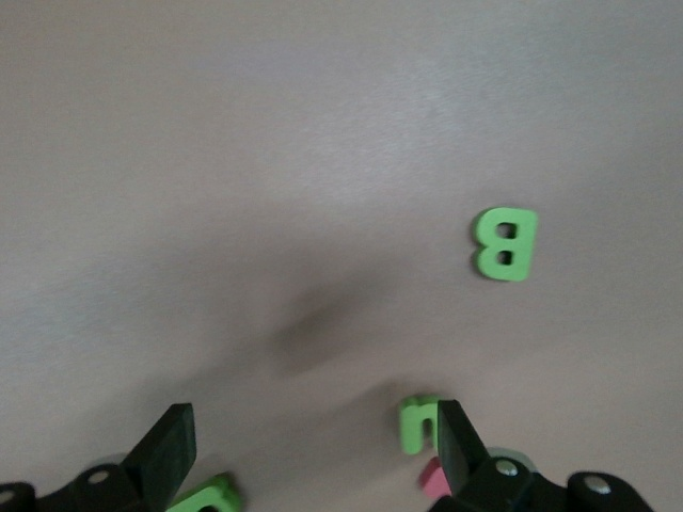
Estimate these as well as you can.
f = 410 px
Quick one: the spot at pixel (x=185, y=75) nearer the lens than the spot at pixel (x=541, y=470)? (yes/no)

yes

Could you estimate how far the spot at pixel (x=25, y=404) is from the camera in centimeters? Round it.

19

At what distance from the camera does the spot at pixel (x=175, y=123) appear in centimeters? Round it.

17

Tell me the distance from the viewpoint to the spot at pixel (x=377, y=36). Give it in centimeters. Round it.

17

